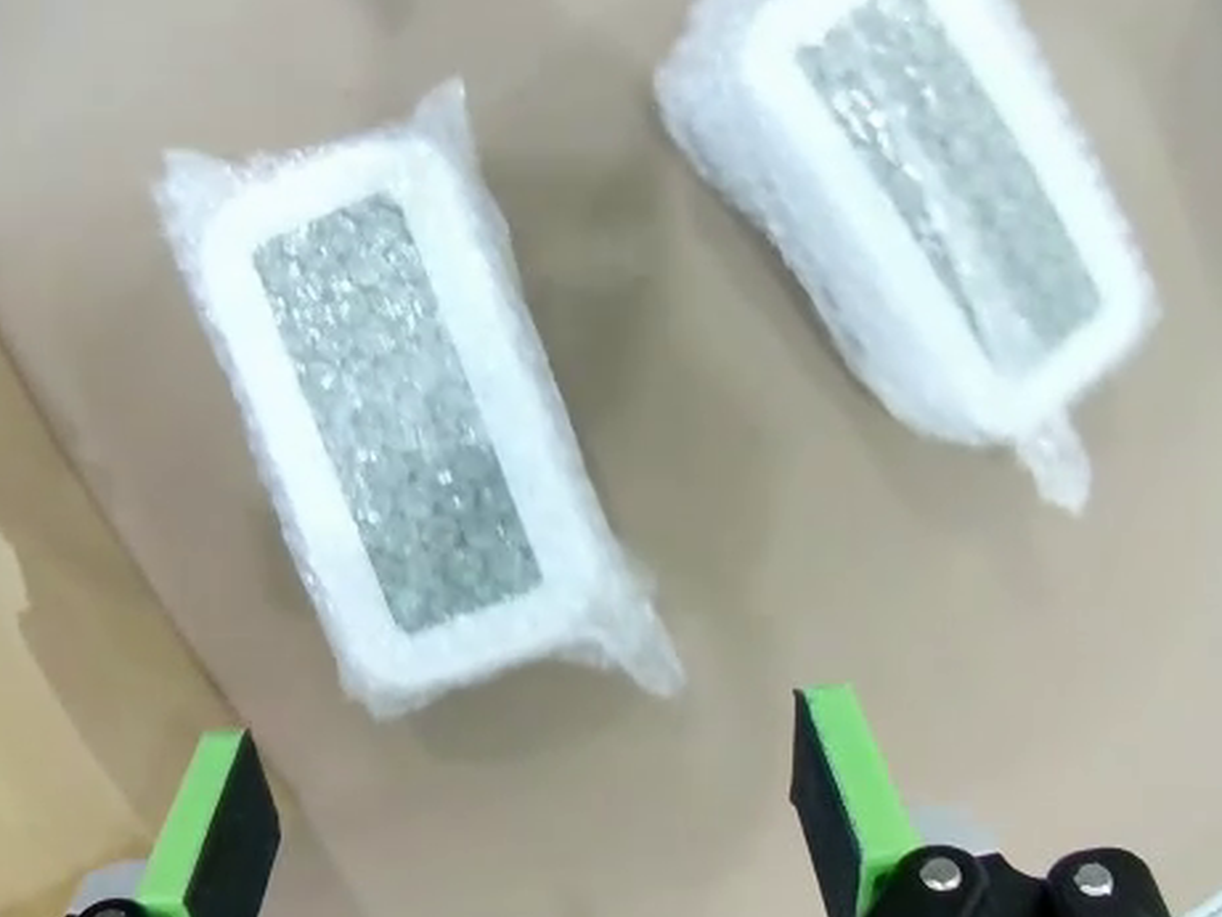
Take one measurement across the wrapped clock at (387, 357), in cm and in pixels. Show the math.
Actual size ≈ 14.4 cm
Endpoints: (309, 151), (506, 666)
Size in pixels = √((506 − 309)² + (666 − 151)²) = 551 px
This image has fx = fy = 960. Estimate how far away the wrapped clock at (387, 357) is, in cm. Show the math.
Distance = focal length × actual size / size in pixels = 960 × 14.4 / 551 = 25.1 cm
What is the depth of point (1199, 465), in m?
0.295
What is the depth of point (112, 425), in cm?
30.1
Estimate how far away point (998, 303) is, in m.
0.234
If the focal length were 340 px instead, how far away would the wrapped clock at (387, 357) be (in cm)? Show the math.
Distance = focal length × actual size / size in pixels = 340 × 14.4 / 551 = 8.9 cm
